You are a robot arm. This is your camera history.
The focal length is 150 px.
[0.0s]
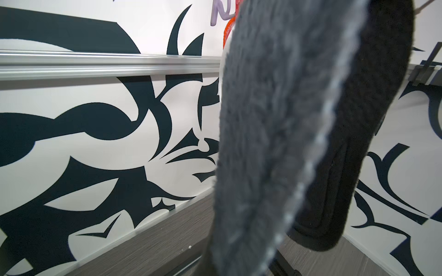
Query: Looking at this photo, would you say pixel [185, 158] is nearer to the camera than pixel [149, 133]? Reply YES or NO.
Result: NO
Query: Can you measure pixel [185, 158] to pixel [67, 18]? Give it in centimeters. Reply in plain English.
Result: Measured point to point, pixel [185, 158] and pixel [67, 18] are 34.9 cm apart.
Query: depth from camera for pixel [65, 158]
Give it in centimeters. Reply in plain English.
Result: Relative to the camera, pixel [65, 158] sits at a depth of 28.4 cm.
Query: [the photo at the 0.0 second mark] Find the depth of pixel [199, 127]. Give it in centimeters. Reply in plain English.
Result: Looking through the camera, pixel [199, 127] is about 45.2 cm away.
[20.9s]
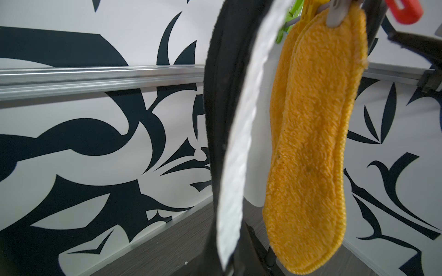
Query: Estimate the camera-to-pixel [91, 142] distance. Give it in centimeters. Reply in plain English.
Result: The distance from the camera to pixel [91, 142] is 28.6 cm.
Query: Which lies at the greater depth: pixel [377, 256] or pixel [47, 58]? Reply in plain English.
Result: Of pixel [377, 256] and pixel [47, 58], the one sitting further away is pixel [377, 256].
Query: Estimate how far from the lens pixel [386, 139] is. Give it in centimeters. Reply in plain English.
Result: Seen from the camera, pixel [386, 139] lies at a depth of 38.4 cm.
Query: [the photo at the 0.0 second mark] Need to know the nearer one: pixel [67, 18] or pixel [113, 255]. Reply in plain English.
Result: Depth-wise, of pixel [67, 18] and pixel [113, 255], the nearer is pixel [67, 18].
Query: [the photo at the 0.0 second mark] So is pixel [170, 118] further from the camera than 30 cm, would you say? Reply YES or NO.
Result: YES
